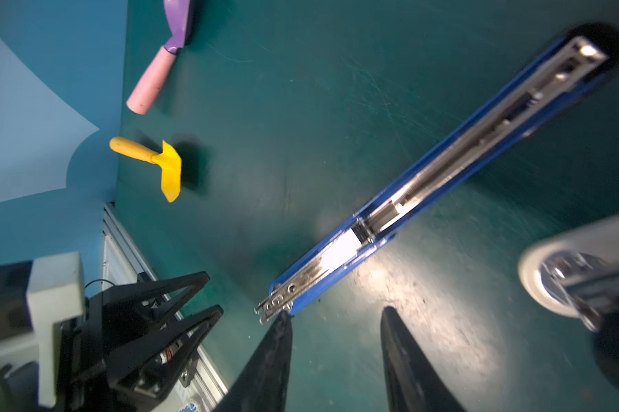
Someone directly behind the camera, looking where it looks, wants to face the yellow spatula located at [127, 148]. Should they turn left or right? Left.
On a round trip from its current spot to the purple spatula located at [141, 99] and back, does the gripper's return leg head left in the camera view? No.
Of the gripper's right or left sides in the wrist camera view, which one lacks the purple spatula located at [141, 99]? Right.
